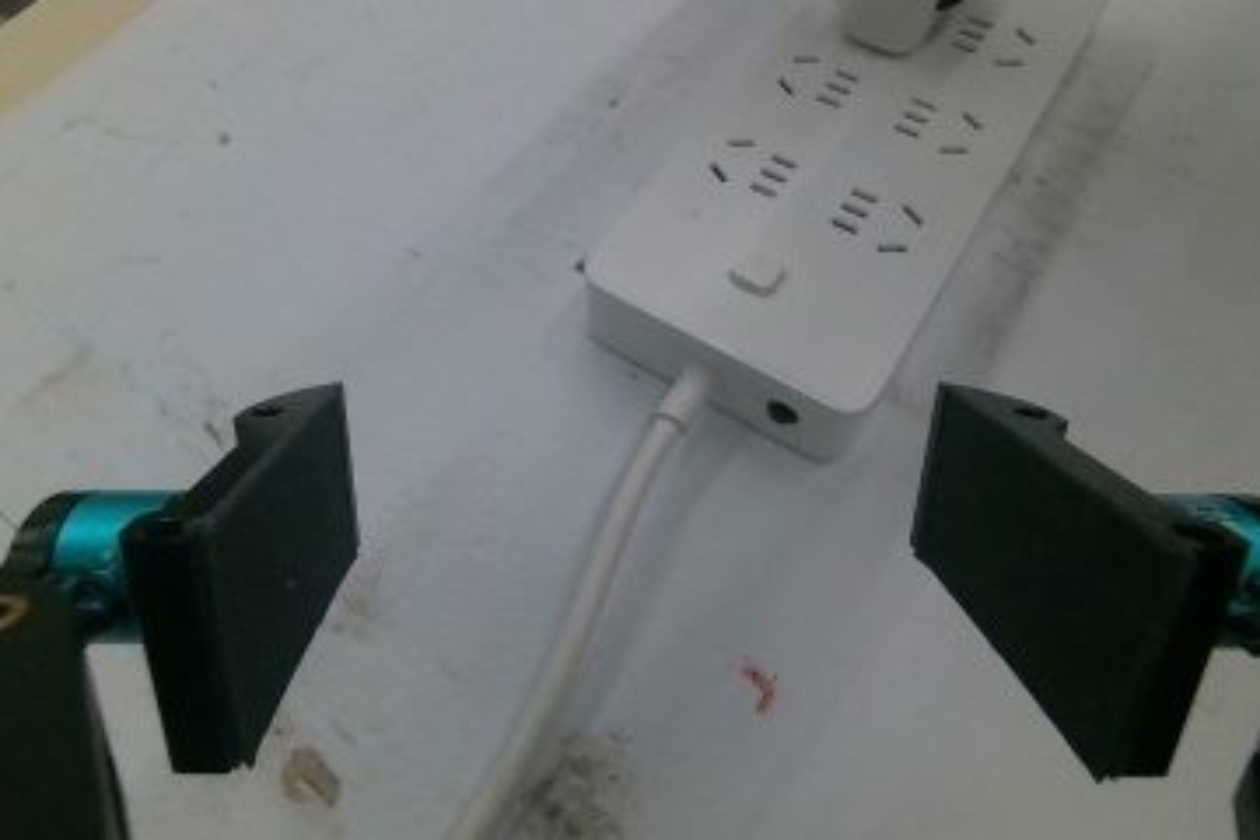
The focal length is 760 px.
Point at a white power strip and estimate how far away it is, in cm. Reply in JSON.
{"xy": [771, 267], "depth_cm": 20.3}
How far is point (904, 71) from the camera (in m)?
0.244
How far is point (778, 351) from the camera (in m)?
0.193
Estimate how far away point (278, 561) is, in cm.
8.4
